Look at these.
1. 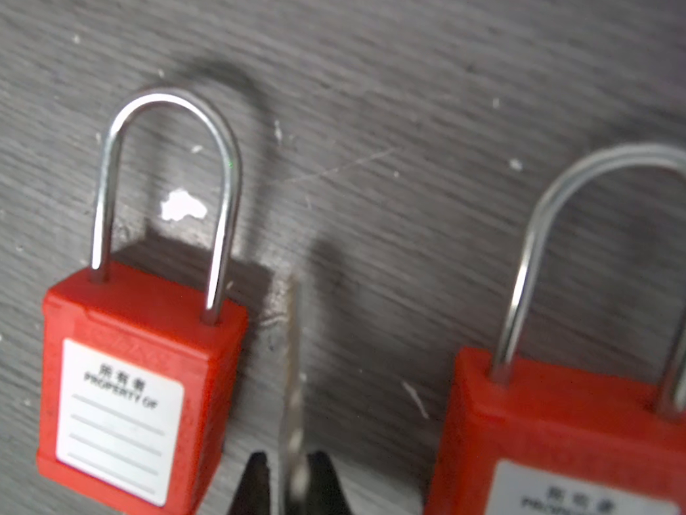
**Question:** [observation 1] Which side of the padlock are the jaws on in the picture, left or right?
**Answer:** right

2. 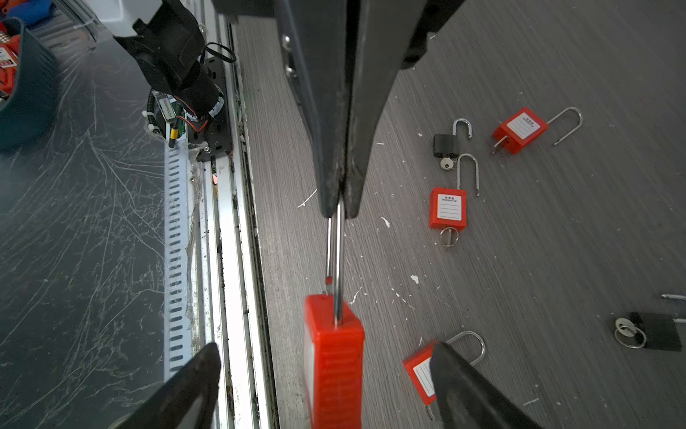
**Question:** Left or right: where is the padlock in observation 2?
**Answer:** right

